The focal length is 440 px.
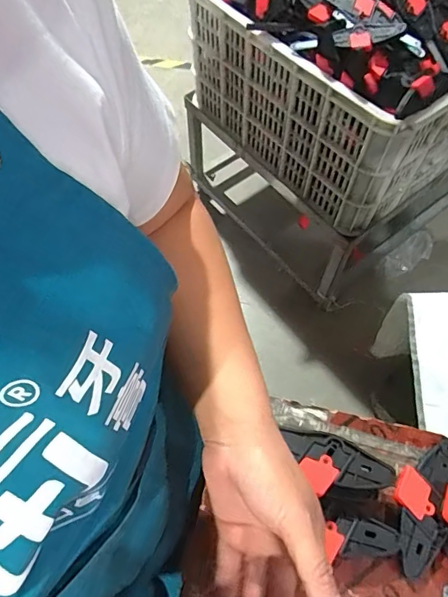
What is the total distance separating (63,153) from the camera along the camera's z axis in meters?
0.16

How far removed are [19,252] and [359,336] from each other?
1199 millimetres

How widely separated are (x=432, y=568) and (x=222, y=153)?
1168mm

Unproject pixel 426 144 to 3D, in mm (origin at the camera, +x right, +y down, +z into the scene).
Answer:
(379, -289, 832)

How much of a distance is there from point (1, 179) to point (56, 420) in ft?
0.31

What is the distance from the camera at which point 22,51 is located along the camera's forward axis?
13.6cm

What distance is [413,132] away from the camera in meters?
0.73

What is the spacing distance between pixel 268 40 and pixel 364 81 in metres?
0.22

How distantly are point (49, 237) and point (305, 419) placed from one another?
0.37 metres

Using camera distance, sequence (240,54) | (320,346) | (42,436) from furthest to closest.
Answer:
(320,346)
(240,54)
(42,436)

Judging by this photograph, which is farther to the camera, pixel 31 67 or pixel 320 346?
pixel 320 346

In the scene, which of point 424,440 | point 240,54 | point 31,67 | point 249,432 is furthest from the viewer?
point 240,54

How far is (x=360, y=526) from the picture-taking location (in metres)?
0.39

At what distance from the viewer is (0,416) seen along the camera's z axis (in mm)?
162

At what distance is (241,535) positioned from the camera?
1.024 ft

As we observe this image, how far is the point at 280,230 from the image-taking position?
4.926 feet

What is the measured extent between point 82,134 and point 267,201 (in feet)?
4.55

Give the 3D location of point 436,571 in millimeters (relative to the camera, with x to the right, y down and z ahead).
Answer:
(188, 242, 396)

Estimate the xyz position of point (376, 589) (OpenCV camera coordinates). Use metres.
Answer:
(0.132, 0.254, 0.388)

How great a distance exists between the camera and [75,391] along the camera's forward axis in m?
0.17

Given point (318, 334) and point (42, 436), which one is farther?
point (318, 334)

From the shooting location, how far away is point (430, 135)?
0.81 meters

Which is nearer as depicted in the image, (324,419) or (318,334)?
(324,419)
